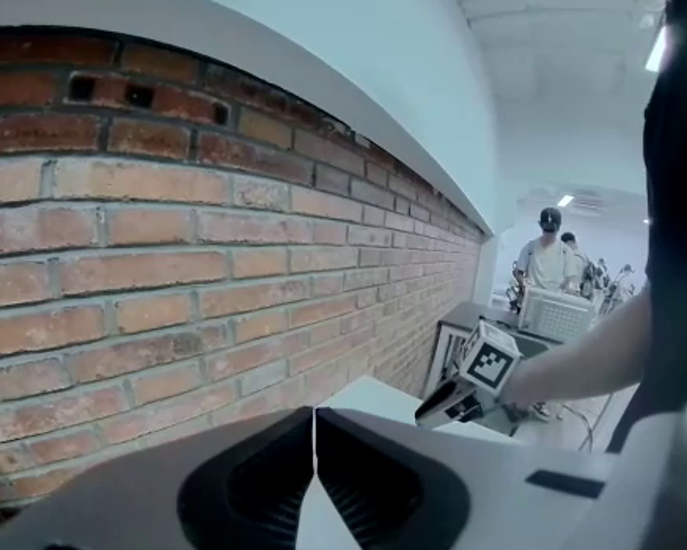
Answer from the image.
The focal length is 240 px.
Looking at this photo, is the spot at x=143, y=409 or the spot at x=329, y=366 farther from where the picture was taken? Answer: the spot at x=329, y=366
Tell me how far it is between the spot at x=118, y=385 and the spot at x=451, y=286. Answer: 179.8 cm
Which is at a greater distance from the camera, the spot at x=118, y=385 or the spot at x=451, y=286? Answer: the spot at x=451, y=286
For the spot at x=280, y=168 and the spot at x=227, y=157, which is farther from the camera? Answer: the spot at x=280, y=168
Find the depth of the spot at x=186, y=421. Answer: 30.3 cm
